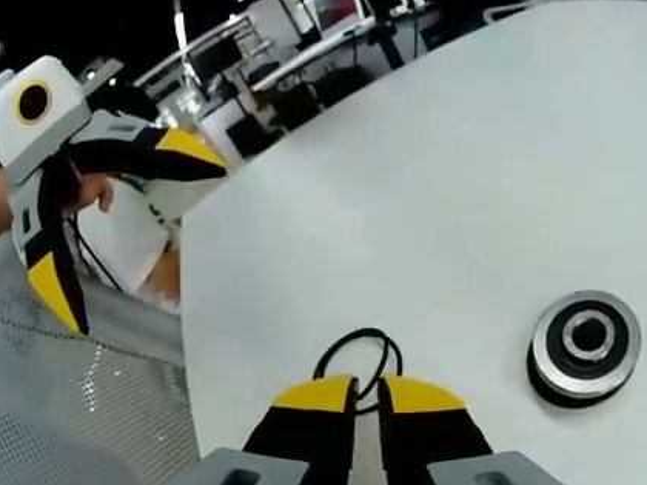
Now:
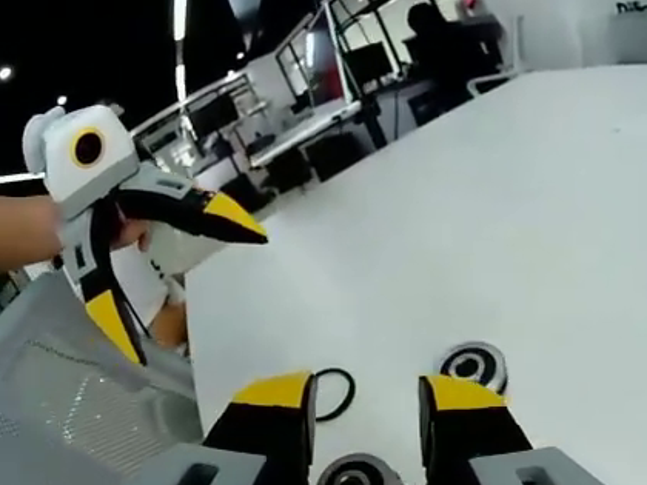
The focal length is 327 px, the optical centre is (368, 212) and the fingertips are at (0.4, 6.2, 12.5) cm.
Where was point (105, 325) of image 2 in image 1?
[45, 292]
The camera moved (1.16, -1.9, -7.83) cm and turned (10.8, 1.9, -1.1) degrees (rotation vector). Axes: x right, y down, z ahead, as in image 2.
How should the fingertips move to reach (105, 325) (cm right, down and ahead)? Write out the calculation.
In image 1: (45, 292)
Lens distortion: too large to triangulate
Depth by eye ≈ 13.4 cm
Right of the camera ≈ -15.1 cm
Down from the camera ≈ 6.5 cm
Offset = (right, down, depth) − fingertips = (-15.1, 6.5, 13.4) − (0.4, 6.2, 12.5) = (-15.5, 0.3, 0.9) cm
Between the fingers? no
